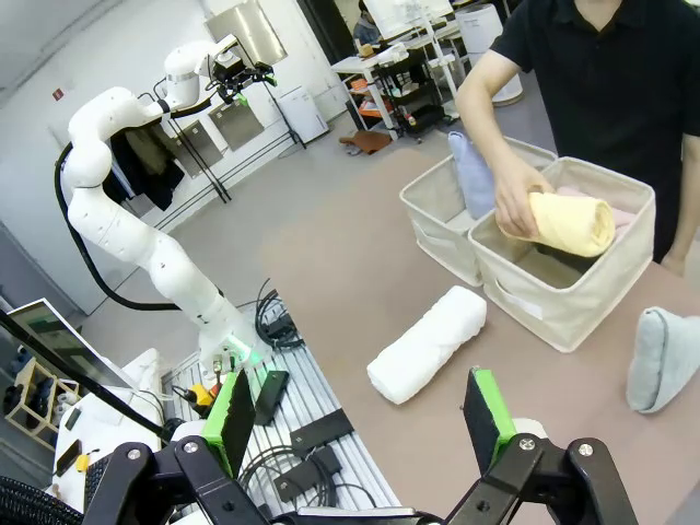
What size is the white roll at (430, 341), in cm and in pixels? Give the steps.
Physical size ≈ 21.9 cm
Edges: (380, 392), (476, 295)
Apparent size = √((476 - 380)² + (392 - 295)²) = 136 px
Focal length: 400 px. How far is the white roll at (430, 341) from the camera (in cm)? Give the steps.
Depth = focal length · physical size / apparent size = 400 · 21.9 / 136 = 64.4 cm
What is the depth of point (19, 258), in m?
3.079
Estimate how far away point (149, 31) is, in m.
2.995
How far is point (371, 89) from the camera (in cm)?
305.5
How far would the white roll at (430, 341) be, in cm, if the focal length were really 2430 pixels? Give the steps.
Depth = focal length · physical size / apparent size = 2430 · 21.9 / 136 = 391.3 cm
